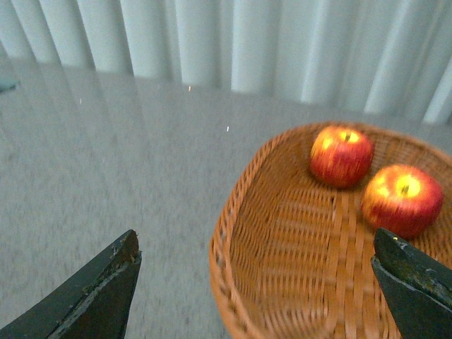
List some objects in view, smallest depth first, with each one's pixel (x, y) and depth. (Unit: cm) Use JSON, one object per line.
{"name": "red apple", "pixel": [403, 200], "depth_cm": 26.1}
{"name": "brown wicker basket", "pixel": [290, 253], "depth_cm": 28.7}
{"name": "red apple", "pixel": [340, 157], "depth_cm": 31.7}

